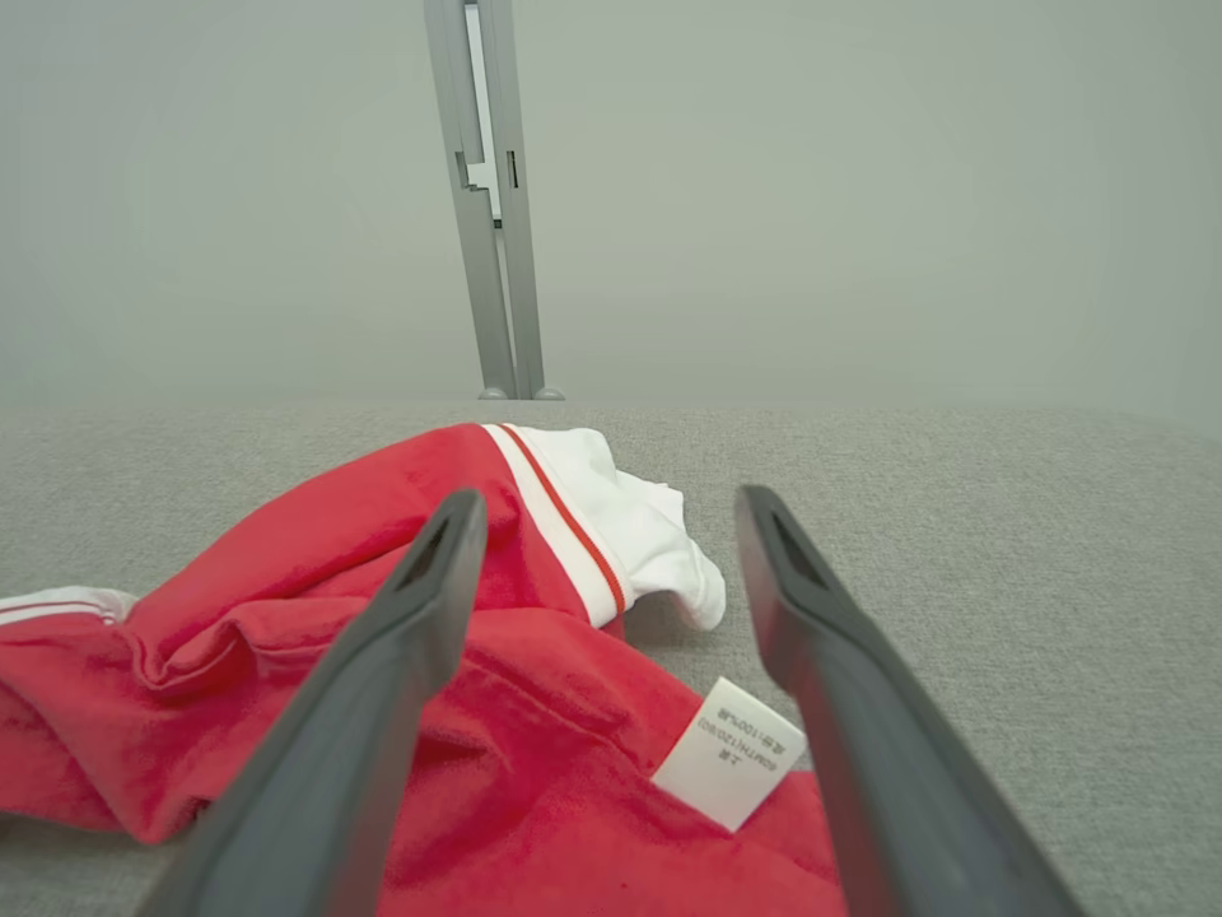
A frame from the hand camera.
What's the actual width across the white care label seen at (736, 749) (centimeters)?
The white care label seen at (736, 749): about 3 cm.

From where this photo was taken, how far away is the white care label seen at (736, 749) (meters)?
0.16 m, roughly.

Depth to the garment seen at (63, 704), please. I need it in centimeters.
Depth: 16 cm.

